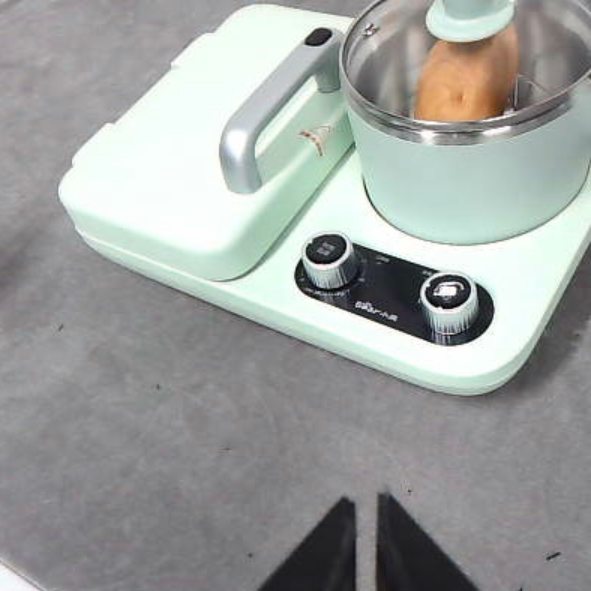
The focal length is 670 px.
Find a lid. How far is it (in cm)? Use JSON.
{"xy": [143, 191], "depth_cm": 46.1}
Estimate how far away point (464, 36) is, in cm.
37.4
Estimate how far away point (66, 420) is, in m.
0.478
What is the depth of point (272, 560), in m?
0.396
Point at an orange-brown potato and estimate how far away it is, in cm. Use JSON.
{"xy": [465, 83], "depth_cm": 39.6}
